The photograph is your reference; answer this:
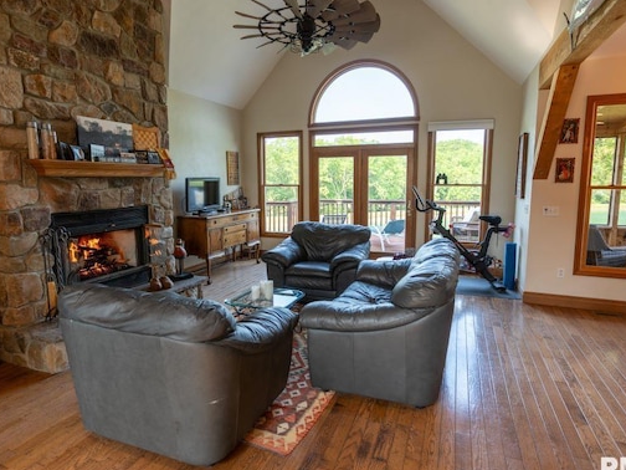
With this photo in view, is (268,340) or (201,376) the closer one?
(201,376)

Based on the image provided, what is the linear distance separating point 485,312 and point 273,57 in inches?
214

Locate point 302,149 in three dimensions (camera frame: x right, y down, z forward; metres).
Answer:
(-0.21, -1.61, 7.06)

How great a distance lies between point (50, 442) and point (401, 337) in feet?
7.14

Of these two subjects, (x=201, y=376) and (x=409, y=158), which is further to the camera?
(x=409, y=158)

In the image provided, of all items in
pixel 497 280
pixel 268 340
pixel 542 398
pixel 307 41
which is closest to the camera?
pixel 268 340

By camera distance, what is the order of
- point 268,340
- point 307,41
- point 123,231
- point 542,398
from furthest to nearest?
point 123,231, point 307,41, point 542,398, point 268,340

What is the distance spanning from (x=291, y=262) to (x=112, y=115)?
252cm

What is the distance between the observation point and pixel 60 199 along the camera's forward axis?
10.9 ft

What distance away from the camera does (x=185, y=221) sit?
5717 millimetres

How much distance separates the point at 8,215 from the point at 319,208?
194 inches

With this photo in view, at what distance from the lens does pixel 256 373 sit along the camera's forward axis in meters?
2.08

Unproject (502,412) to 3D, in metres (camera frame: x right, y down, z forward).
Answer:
(1.22, 1.14, 2.50)

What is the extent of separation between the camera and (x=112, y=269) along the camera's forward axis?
159 inches

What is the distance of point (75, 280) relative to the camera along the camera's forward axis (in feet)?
11.7

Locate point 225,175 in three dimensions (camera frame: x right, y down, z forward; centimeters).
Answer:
(-164, -110, 694)

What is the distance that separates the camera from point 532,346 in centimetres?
347

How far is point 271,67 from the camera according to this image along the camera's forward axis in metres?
6.91

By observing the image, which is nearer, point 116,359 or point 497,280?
point 116,359

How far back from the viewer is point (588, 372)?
3006 mm

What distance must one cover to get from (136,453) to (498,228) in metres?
5.09

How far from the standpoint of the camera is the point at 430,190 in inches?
252

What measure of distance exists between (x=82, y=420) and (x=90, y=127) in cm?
257
